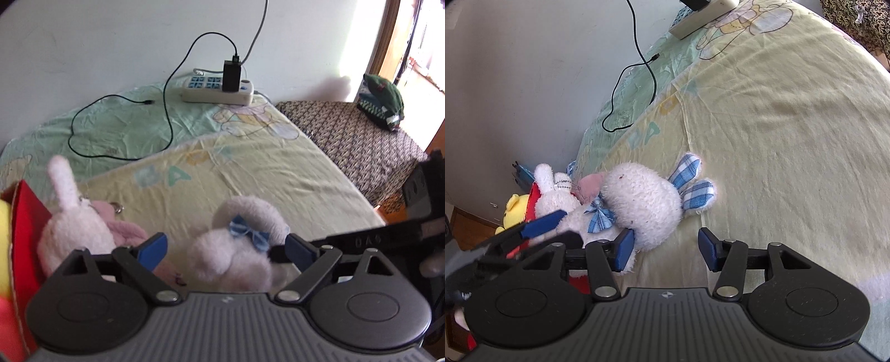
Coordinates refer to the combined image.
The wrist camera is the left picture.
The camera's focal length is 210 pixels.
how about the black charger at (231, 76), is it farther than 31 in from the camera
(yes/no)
No.

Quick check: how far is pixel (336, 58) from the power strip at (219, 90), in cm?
Roughly 71.6 cm.

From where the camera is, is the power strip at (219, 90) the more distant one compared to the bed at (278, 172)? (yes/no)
Yes.

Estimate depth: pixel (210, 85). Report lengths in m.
Roughly 0.437 m.

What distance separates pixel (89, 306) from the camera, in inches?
Roughly 1.8 in.

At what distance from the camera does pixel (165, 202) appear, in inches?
Roughly 10.7 in.

